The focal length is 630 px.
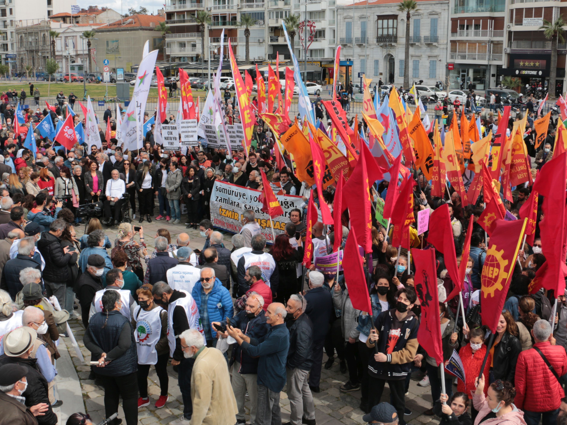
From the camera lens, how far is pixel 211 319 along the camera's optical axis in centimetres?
728

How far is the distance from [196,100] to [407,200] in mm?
14998

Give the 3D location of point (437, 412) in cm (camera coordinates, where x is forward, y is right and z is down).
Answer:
(649, 157, 203)

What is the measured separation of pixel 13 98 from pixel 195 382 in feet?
150

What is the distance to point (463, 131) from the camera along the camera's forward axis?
1543 cm

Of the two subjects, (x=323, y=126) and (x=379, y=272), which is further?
(x=323, y=126)

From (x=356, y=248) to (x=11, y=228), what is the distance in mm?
5324

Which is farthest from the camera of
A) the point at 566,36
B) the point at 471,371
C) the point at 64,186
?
the point at 566,36

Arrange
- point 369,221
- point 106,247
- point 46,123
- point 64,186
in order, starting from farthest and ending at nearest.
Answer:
point 46,123
point 64,186
point 106,247
point 369,221

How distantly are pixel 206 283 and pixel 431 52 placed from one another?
63220mm

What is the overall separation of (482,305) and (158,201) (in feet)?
38.8

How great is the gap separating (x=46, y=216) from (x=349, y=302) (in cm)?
545

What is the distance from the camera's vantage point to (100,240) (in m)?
8.40

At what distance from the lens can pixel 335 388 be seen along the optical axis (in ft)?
26.4

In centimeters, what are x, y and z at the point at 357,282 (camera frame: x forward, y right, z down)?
(673, 79, 75)

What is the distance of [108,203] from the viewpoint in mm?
14865

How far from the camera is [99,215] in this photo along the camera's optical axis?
50.5 ft

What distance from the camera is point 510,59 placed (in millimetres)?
59224

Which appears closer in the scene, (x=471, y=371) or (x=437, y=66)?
(x=471, y=371)

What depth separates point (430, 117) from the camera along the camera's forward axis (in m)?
37.7

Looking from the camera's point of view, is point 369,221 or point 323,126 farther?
point 323,126

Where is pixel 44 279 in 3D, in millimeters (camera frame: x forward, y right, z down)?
(8888, -3412, 954)

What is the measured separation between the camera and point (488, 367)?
20.9 ft
